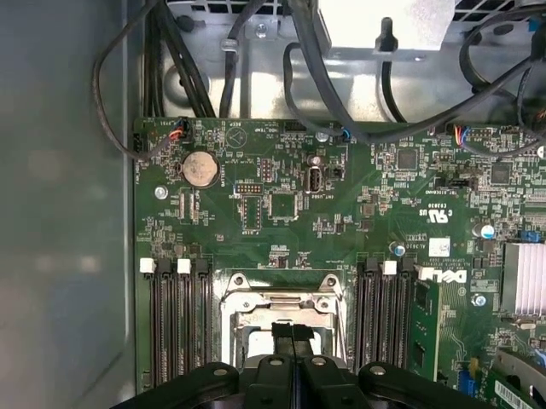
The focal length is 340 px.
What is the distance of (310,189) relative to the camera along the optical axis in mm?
192

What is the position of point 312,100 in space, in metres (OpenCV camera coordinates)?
(0.025, -0.069, 0.214)

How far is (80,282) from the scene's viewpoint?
5.93 inches

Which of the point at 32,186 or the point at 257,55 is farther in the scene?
the point at 257,55

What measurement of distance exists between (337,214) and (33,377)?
0.16 m

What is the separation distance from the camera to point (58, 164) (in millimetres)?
133

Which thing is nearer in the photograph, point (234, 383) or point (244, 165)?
point (234, 383)

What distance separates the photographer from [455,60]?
216 millimetres

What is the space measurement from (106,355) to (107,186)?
0.09 metres

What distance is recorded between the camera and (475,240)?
0.21 m

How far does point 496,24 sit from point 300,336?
222mm

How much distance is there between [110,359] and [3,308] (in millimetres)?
89

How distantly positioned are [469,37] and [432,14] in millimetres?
99

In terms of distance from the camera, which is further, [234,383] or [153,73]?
[153,73]

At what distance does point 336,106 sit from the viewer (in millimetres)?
150

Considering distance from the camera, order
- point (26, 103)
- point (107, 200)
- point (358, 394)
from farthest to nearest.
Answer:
point (107, 200), point (26, 103), point (358, 394)

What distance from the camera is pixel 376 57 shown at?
0.13m

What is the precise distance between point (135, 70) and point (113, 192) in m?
0.08

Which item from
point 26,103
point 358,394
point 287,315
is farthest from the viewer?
point 287,315

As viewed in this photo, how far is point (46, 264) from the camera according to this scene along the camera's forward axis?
126 mm

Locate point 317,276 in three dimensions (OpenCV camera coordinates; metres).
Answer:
(0.028, 0.042, 0.208)

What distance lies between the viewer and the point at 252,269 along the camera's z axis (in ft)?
0.68

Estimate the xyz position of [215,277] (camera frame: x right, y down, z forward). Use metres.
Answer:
(-0.035, 0.042, 0.206)
